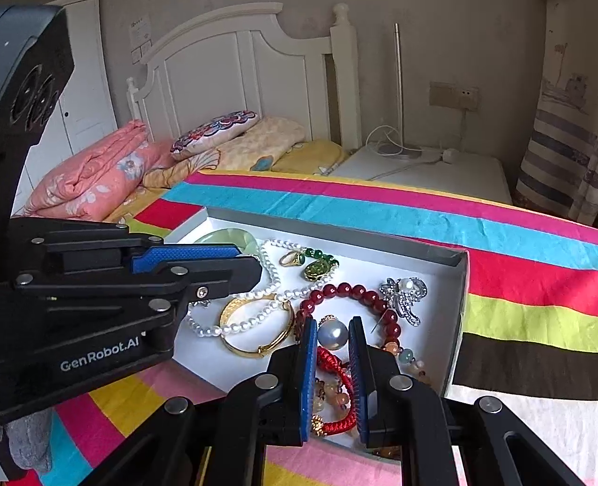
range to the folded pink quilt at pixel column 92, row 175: 89.0 cm
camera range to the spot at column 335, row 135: 109.0 cm
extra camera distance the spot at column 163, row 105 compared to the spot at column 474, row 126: 63.4 cm
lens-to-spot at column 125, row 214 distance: 90.3 cm
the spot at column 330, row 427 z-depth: 12.6 cm
